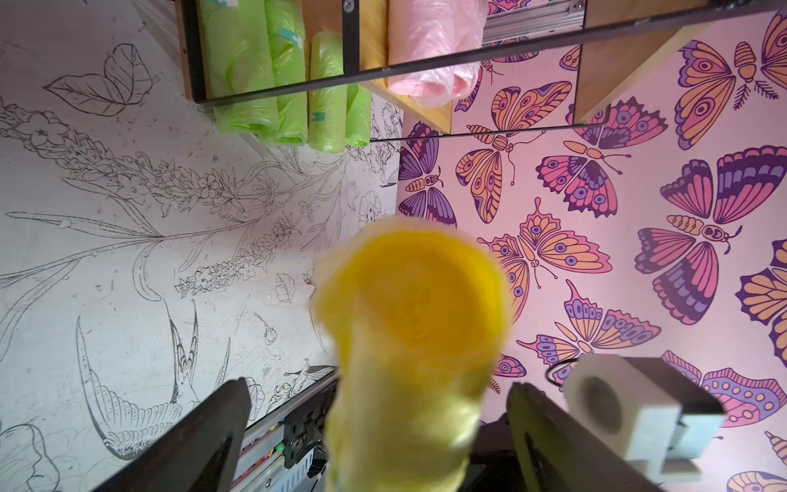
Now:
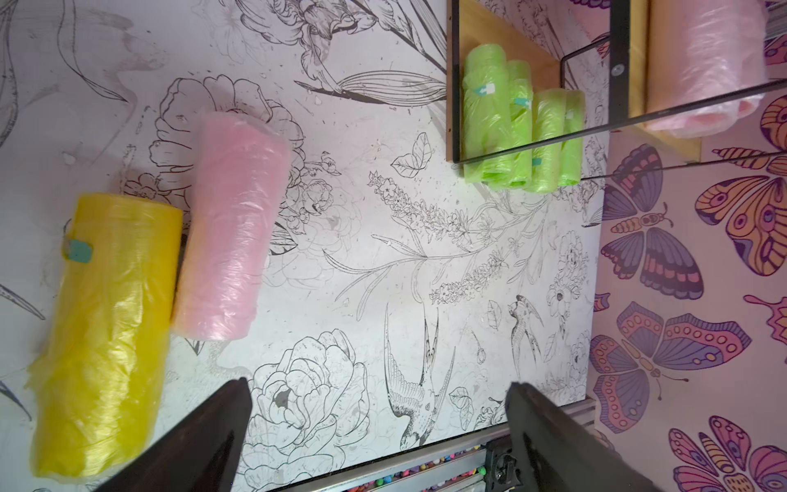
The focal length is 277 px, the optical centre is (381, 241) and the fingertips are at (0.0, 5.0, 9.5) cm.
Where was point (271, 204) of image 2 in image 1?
out of view
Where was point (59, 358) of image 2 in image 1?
out of view
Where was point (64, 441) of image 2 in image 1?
out of view
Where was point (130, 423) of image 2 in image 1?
out of view
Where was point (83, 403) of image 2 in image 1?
out of view
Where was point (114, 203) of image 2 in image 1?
out of view
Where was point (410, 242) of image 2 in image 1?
[122, 218]
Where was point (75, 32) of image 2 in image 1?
out of view
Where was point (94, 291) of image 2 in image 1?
out of view
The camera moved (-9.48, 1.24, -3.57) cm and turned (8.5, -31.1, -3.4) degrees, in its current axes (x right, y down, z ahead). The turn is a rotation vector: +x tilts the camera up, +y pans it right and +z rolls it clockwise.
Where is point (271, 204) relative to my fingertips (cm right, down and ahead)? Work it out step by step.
Same point in image 1: out of view, so can't triangulate
Depth by eye ~ 19.7 cm
Right of the camera = (x - centre x) * depth / focal length = (271 - 381) * 19.7 / 277 = -7.8 cm
Down from the camera = (y - centre y) * depth / focal length = (204 - 241) * 19.7 / 277 = -2.6 cm
Offset = (right, down, depth) - fingertips = (-7.8, -2.6, 19.7) - (0.0, 5.0, 9.5) = (-7.8, -7.6, 10.2) cm
Between the fingers? no
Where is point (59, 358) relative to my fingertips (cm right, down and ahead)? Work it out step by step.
Same point in image 1: out of view, so can't triangulate
Depth by eye ~ 13.8 cm
Right of the camera ~ -16.1 cm
Down from the camera ~ 5.6 cm
Offset = (right, down, depth) - fingertips = (-16.1, 5.6, 13.8) - (0.0, 5.0, 9.5) = (-16.1, 0.6, 4.3) cm
Between the fingers? no
